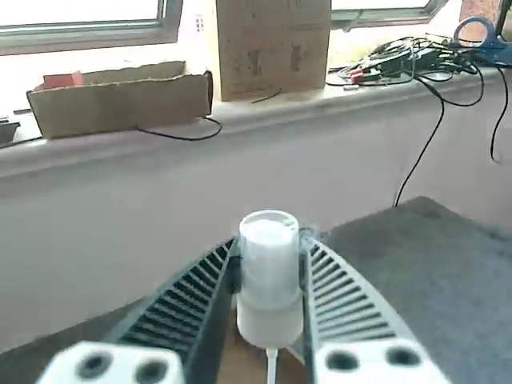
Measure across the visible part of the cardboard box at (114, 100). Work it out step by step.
Actual size ≈ 18.9 cm
Opposite edges: (34, 111), (212, 87)
Size in pixels = √((212 − 34)² + (111 − 87)²) = 180 px
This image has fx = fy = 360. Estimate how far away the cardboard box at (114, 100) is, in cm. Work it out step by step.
Depth = focal length × actual size / size in pixels = 360 × 18.9 / 180 = 37.8 cm
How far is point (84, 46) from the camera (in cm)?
79.1
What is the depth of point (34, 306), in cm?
46.4
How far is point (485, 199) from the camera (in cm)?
98.0
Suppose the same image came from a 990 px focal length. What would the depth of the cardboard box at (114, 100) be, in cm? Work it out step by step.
Depth = focal length × actual size / size in pixels = 990 × 18.9 / 180 = 104.0 cm
